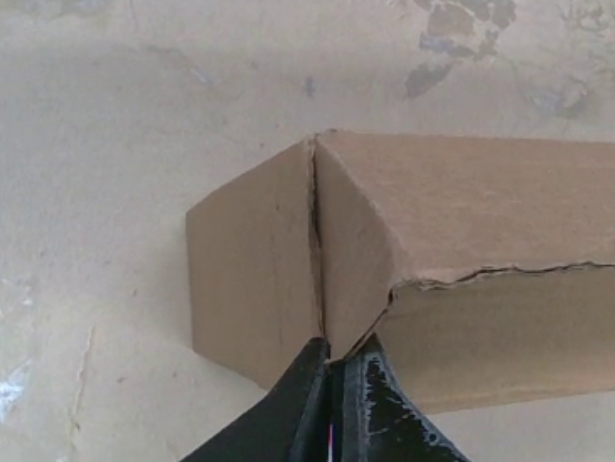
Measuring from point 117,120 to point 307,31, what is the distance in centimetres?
10.3

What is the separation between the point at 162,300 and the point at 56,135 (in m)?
0.082

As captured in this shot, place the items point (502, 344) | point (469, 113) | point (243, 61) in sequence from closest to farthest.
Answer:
point (502, 344), point (243, 61), point (469, 113)

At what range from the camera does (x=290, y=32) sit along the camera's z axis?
35.5 cm

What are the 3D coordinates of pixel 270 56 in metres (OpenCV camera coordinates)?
(-0.017, -0.084, 0.350)

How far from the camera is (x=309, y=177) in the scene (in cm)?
17.1

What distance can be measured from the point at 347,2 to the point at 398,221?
26.4 cm

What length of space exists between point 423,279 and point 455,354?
0.215 feet

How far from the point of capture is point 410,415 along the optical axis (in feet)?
0.332

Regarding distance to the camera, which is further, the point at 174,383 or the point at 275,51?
the point at 275,51

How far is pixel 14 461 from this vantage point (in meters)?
0.294

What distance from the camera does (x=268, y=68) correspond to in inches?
13.75

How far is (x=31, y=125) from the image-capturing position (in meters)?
0.312

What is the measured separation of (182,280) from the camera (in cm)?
32.3

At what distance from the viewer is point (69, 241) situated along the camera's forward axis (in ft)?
1.020

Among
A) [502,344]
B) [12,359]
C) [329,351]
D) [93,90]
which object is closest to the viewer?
[329,351]

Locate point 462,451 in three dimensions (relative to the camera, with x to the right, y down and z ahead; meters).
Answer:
(0.078, 0.109, 0.355)

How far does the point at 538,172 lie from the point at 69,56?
0.225 m

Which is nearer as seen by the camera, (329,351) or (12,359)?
(329,351)

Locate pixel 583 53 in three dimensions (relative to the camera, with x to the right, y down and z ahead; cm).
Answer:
(16.5, -10.6, 41.4)

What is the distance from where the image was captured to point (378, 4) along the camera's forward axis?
1.223 ft
